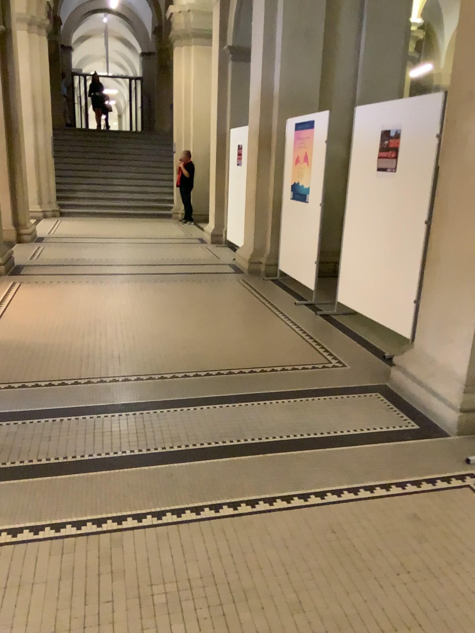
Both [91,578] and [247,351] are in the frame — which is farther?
[247,351]

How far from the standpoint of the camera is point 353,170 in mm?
4793

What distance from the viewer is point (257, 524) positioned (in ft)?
7.01

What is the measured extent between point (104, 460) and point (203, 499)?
57 cm

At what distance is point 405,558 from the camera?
1990 millimetres

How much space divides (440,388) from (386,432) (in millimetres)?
465

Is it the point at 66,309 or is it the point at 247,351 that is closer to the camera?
the point at 247,351

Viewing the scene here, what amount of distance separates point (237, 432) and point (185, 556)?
3.23 feet

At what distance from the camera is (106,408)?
3098mm

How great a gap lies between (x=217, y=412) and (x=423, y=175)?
7.63ft

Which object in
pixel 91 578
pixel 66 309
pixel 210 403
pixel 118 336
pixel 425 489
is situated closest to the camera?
pixel 91 578

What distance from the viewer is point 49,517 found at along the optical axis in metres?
2.12

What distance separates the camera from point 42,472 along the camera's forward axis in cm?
241

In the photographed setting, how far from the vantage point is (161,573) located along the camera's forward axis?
187cm

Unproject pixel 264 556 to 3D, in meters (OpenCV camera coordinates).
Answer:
(0.11, 0.93, 1.97)

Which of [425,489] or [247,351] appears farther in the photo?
[247,351]

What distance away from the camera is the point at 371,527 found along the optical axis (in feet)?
7.09

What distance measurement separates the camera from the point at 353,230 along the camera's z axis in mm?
4867

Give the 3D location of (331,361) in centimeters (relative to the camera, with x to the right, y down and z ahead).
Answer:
(71, 38, 391)

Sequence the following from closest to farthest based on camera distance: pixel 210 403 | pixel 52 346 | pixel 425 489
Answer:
pixel 425 489
pixel 210 403
pixel 52 346

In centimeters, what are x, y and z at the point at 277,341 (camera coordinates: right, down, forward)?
(33, 26, 432)

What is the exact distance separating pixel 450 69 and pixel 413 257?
1.42 m

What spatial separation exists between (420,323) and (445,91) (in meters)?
1.40
